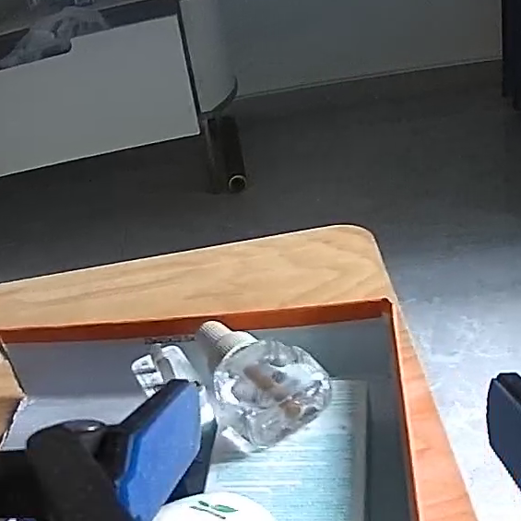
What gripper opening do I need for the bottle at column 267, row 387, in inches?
Something like 1.7 inches.
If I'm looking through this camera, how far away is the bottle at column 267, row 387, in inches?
Somewhere near 11.3 inches.
